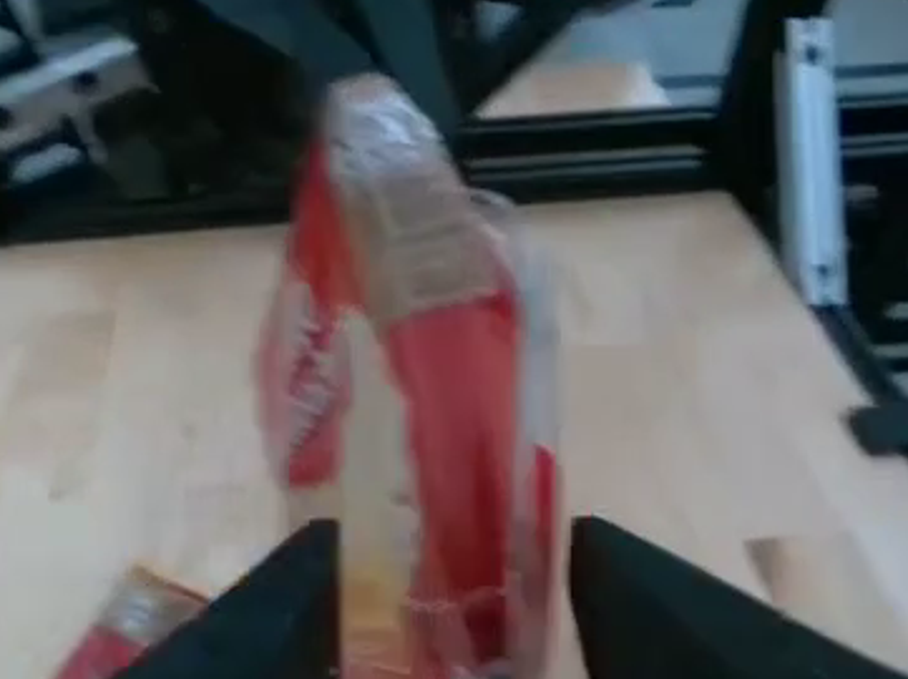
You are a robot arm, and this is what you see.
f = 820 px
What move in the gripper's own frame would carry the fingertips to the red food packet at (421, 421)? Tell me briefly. Approximately 0.2 inches left, 0.6 inches up and 0.3 inches forward.
